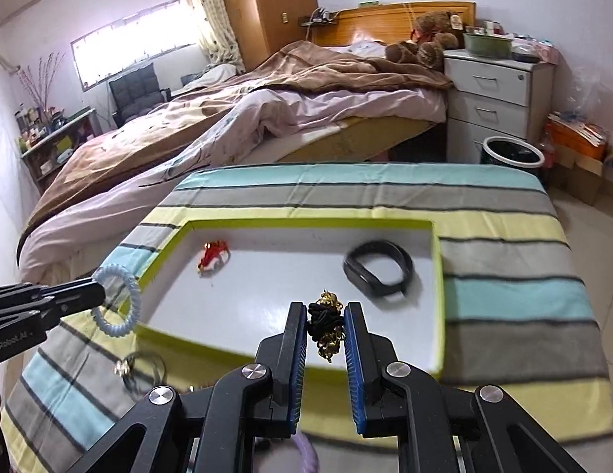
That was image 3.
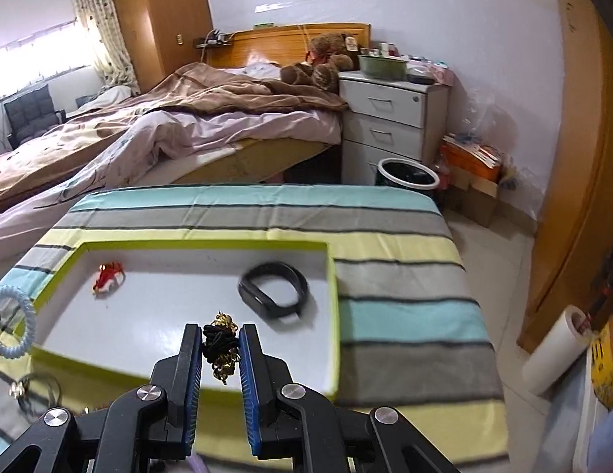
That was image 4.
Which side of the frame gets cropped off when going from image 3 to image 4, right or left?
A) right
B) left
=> B
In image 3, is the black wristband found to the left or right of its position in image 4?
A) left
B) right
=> B
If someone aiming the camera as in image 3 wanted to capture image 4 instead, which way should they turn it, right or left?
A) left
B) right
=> B
